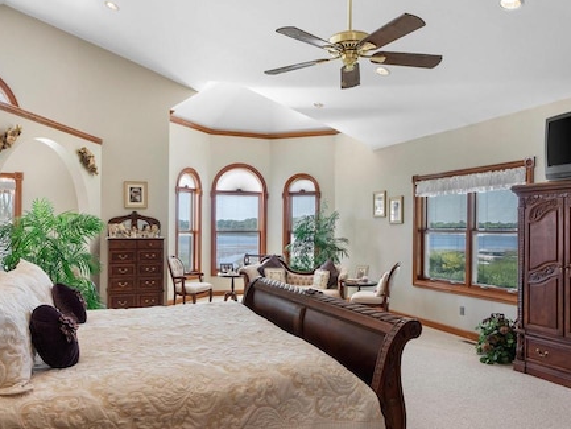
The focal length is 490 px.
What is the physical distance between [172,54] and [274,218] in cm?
391

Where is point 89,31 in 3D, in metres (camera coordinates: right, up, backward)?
(-2.70, 2.51, -6.69)

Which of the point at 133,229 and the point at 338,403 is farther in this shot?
the point at 133,229

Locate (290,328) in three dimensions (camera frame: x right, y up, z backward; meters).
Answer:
(0.03, -0.71, -3.04)

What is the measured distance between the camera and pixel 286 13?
480 cm

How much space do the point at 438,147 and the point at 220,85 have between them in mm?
3508

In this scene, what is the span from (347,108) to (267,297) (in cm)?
384

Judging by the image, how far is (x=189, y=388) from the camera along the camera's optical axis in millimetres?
1904

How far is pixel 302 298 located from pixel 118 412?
1.49m

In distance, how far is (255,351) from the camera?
2.33 metres

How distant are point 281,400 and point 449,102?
4716mm

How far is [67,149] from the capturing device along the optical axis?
6150mm

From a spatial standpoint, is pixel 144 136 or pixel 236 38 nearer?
pixel 236 38

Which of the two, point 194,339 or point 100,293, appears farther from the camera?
point 100,293

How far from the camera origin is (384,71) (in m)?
5.29

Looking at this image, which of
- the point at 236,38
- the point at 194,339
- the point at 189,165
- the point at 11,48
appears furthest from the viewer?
the point at 189,165

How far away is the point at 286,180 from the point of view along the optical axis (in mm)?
9423

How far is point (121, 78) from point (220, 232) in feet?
11.0

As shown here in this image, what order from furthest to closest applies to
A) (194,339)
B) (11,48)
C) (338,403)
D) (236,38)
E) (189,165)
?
(189,165), (11,48), (236,38), (194,339), (338,403)

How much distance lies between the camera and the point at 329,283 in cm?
716

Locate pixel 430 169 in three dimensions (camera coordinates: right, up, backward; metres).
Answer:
(1.99, 0.61, -6.85)

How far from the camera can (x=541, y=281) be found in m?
4.61

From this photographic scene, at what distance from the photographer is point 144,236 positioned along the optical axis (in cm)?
692
